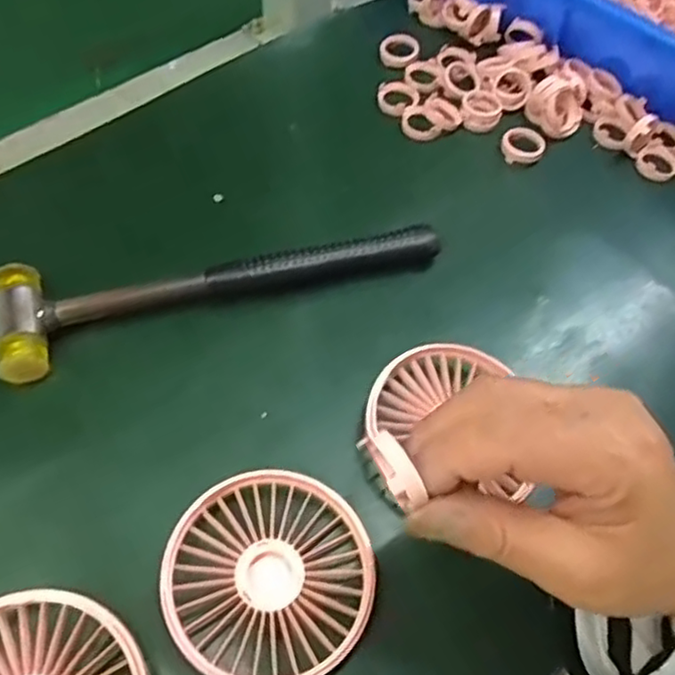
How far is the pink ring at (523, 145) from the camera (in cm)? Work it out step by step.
Edges: (500, 145), (546, 145)
Real size ≈ 3.1 cm
Apparent size = 546 − 500 = 46 px
Focal length ≈ 660 px
Depth = focal length × real size / apparent size = 660 × 3.1 / 46 = 44.5 cm
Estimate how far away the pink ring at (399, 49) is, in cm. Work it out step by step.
Edges: (378, 49), (420, 49)
Real size ≈ 3.0 cm
Apparent size = 420 − 378 = 42 px
Depth = focal length × real size / apparent size = 660 × 3.0 / 42 = 47.1 cm
